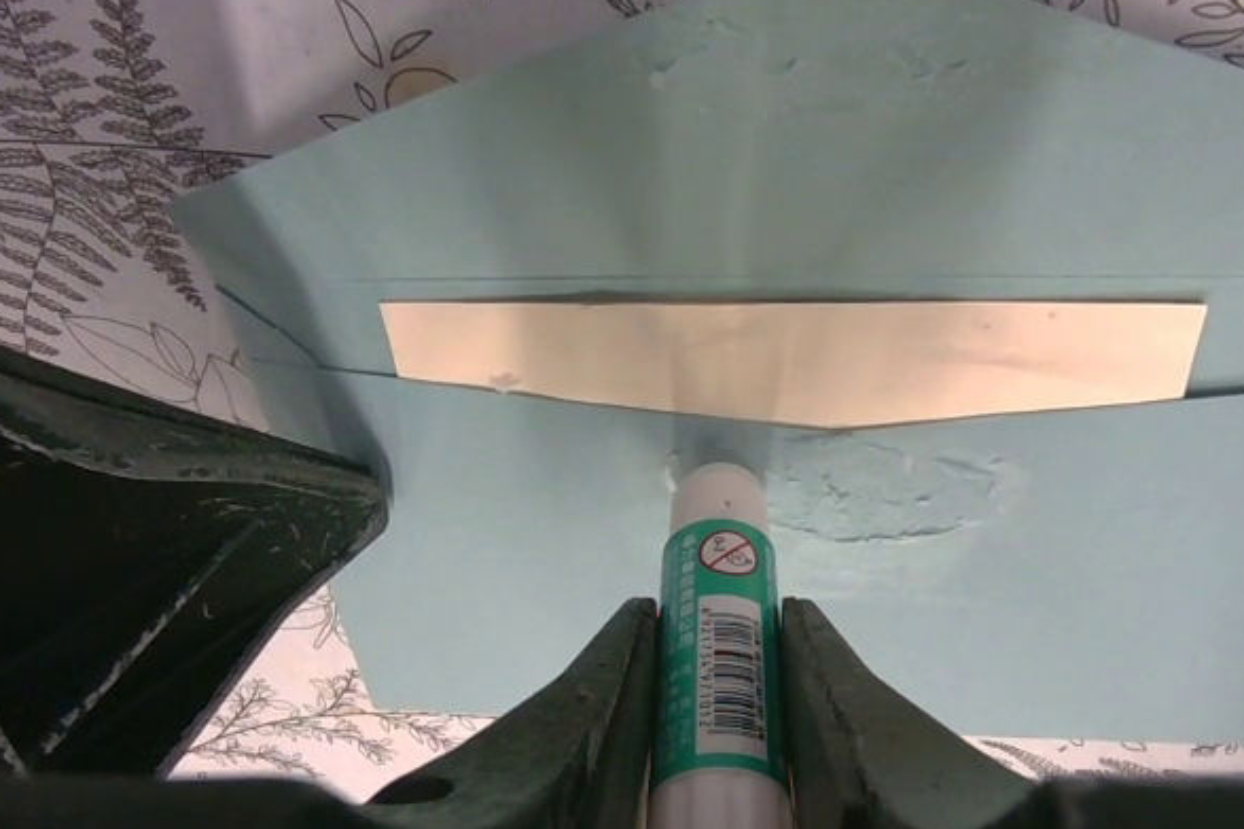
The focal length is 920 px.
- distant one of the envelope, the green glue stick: the envelope
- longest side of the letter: 14.1 cm
